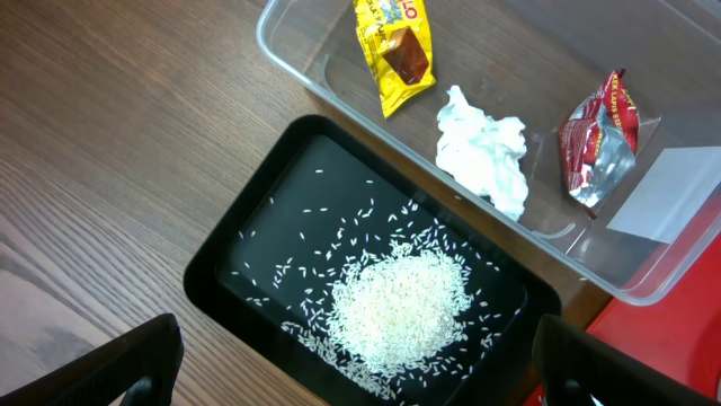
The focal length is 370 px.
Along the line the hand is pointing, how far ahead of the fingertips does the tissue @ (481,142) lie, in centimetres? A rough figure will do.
22 cm
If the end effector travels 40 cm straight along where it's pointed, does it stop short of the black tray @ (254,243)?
no
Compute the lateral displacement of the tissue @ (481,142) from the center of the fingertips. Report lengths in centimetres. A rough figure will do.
right 10 cm
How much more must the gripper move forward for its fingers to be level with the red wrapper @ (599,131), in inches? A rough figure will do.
8 in
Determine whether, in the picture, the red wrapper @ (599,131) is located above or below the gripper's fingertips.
above
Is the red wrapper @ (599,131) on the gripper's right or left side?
right
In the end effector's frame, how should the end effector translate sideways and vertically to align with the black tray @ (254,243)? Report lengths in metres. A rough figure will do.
left 0.10 m, down 0.11 m
